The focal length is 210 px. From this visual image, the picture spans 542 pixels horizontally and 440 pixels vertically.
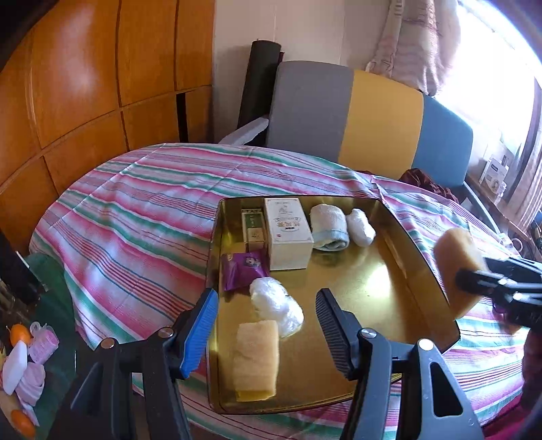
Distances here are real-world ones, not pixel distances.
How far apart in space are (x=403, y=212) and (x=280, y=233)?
0.327 m

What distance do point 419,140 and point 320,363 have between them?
3.433 ft

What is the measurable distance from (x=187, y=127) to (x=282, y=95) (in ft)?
1.830

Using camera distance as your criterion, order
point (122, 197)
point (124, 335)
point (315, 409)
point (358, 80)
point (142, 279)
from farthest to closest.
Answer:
point (358, 80) > point (122, 197) > point (142, 279) > point (124, 335) > point (315, 409)

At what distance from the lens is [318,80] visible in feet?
2.495

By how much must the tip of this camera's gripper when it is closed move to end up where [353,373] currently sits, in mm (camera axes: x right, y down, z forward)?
(32, 15, -71)

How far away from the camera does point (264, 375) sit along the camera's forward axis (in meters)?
0.134

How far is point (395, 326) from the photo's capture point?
0.697 ft

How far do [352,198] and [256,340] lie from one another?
26.9cm

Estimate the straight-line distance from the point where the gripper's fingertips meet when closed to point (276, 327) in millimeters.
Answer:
56

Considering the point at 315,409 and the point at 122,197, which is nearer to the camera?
the point at 315,409

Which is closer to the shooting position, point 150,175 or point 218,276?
point 218,276

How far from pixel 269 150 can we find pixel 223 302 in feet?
1.373

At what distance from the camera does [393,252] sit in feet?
0.962

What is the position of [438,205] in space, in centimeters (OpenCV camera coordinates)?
(45.8, -8.2, 41.1)

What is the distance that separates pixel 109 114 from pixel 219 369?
89.5cm

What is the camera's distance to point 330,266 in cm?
28.1

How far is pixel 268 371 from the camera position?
137 millimetres

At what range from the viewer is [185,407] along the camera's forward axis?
0.144 meters

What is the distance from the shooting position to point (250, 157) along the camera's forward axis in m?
0.508

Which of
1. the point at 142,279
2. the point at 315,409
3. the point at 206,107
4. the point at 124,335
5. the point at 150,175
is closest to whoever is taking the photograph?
the point at 315,409

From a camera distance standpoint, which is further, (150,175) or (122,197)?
(150,175)

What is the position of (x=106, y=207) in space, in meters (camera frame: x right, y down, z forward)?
(-0.348, -0.063, 0.352)

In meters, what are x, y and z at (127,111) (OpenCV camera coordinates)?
(-0.580, -0.519, 0.607)

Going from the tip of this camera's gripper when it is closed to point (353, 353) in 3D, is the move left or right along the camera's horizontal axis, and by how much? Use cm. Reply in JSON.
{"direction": "right", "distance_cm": 3.3}

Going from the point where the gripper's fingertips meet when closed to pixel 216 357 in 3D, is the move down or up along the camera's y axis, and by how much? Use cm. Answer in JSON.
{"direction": "down", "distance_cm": 8.9}

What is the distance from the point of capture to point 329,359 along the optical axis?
0.189 metres
